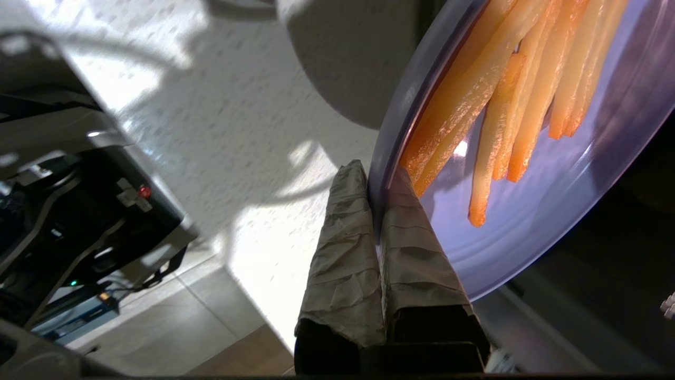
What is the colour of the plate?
The plate is light purple.
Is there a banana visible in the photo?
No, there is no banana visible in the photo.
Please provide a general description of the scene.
A gripper with tape-wrapped fingers is positioned at the rim of a plate that holds several orange sticks resembling food. A pale speckled surface with shadows lies beside it, and dark equipment with small lights is visible at the left.
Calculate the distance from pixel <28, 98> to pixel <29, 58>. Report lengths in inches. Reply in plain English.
It comes to 8.0 in.
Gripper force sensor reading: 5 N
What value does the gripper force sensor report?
5 N
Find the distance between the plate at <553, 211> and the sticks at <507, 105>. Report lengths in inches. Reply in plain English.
It comes to 4.6 in.
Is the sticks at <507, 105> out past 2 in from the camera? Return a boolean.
True
